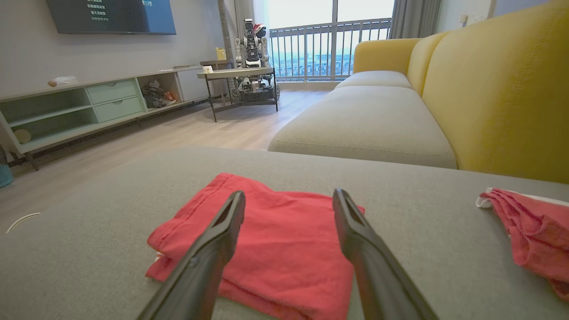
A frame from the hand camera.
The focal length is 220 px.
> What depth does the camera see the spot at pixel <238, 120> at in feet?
7.5 feet
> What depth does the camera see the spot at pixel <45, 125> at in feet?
5.2 feet
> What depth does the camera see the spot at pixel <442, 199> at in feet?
1.0 feet
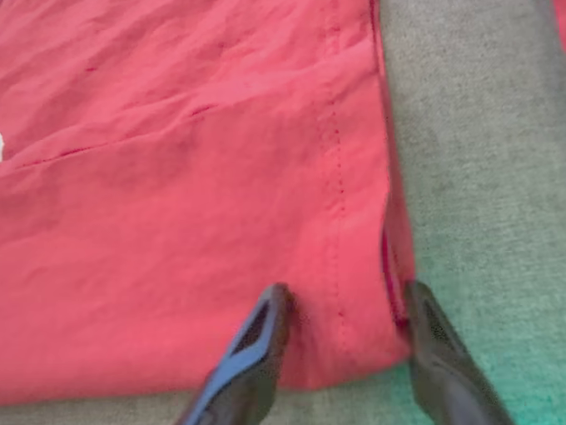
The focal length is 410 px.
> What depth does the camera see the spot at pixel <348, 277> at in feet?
0.3 feet
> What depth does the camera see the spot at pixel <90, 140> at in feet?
0.5 feet
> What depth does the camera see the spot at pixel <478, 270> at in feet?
0.3 feet
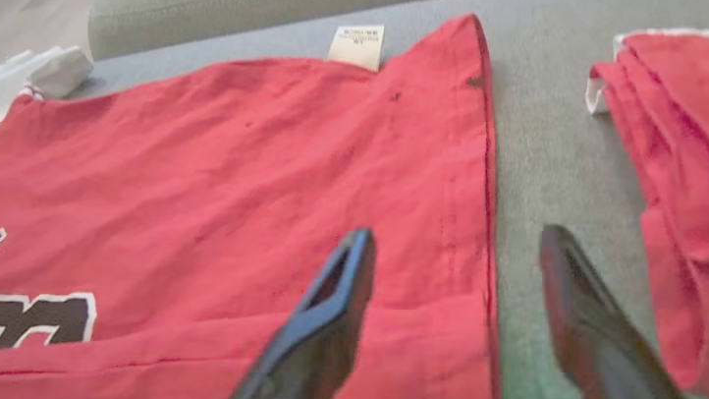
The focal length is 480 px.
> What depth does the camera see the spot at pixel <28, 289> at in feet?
0.7 feet
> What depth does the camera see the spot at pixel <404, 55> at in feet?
0.8 feet
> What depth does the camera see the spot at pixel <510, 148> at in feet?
0.6 feet
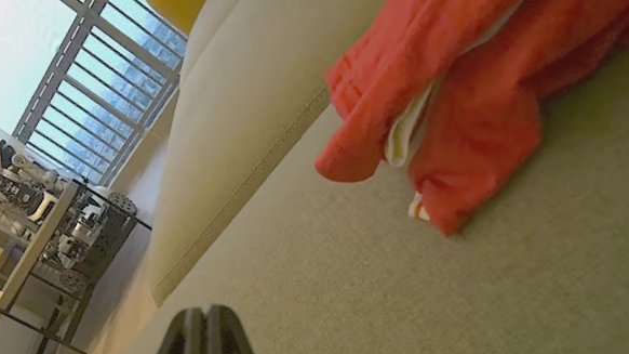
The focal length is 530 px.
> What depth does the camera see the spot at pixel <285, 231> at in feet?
1.2 feet
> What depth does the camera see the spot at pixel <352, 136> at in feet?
0.8 feet
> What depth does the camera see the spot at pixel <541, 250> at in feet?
0.7 feet
